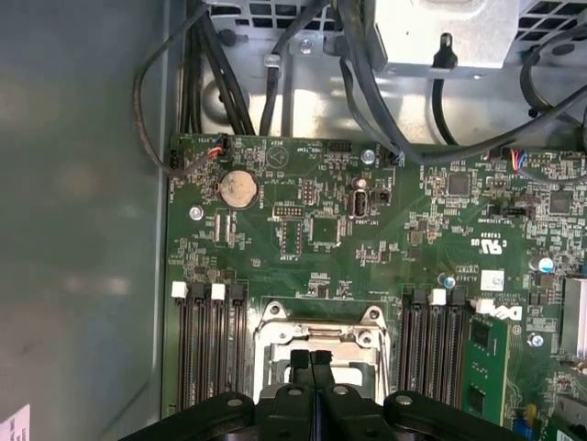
Q: Please tell me the depth of pixel (19, 114) as seen from the camera. Use cm.
A: about 9.5 cm
Q: Pick the farther one: pixel (17, 100) or pixel (289, 234).
A: pixel (289, 234)
Q: camera distance: pixel (24, 108) less than pixel (471, 184)?
A: yes
Q: Depth of pixel (383, 263) from the viewer? Use cm.
A: about 20.4 cm
Q: Report the depth value at pixel (23, 146). Use cm.
A: about 9.6 cm
